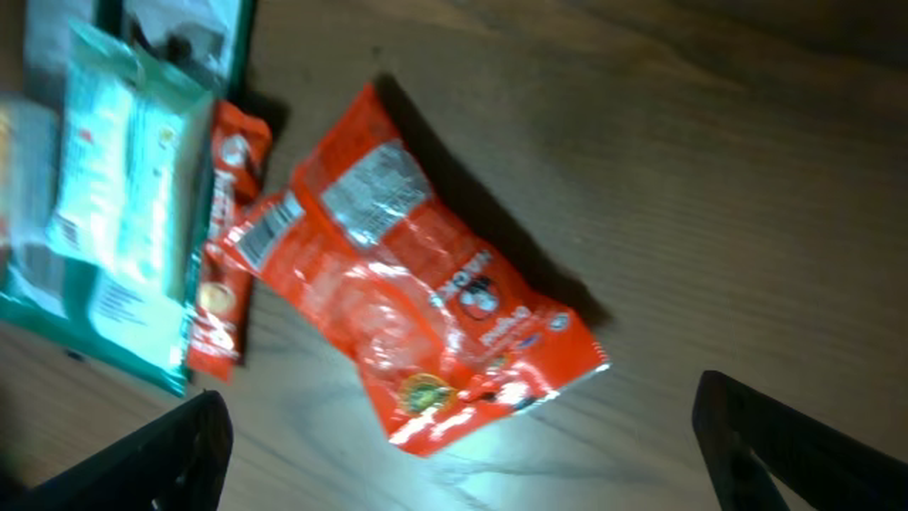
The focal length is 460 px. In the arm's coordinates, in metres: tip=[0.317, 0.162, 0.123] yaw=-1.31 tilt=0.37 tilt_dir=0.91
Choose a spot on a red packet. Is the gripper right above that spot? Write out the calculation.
Red packet: pixel (468, 348)
Spot straight below the gripper: (505, 303)
Error right in the picture ≈ -0.015 m
Error up in the picture ≈ -0.021 m
Picture right, in the arm's axes = (cos(yaw), sin(yaw)) = (cos(-1.31), sin(-1.31)) = (0.258, -0.966)
Picture up, in the arm's axes = (-sin(yaw), cos(yaw)) = (0.966, 0.258)
Move = error right · picture right + error up · picture up = -0.015 · (0.258, -0.966) + (-0.021) · (0.966, 0.258) = (-0.024, 0.009) m
Goal = tip + move = (0.317, 0.162) + (-0.024, 0.009) = (0.293, 0.171) m
Distance to move = √((-0.024)² + 0.009²) = 0.026 m
Lined up (within 0.02 m)? 0.026 ≥ 0.02, so no
